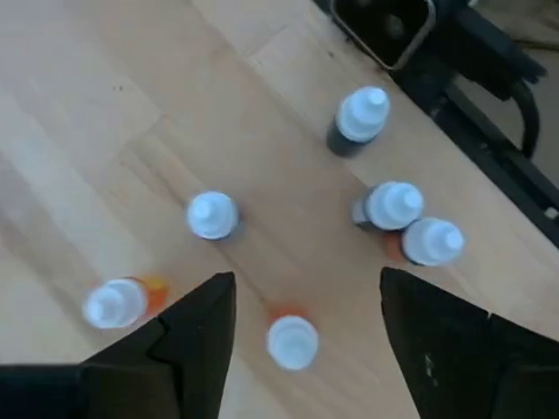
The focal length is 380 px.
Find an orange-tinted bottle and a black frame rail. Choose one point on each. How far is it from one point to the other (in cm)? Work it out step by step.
Orange-tinted bottle: at (294, 341), depth ≈ 12.4 cm
Black frame rail: at (501, 151), depth ≈ 17.2 cm
Gap in the image plane ≈ 12.1 cm
Depth gap = 17.2 − 12.4 = 4.8 cm
Distance = √(gap in the image plane² + depth gap²) = √(12.1² + 4.8²) = 13.0 cm
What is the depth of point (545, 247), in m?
0.166
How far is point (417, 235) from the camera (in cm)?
13.1
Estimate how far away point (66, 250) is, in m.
0.170
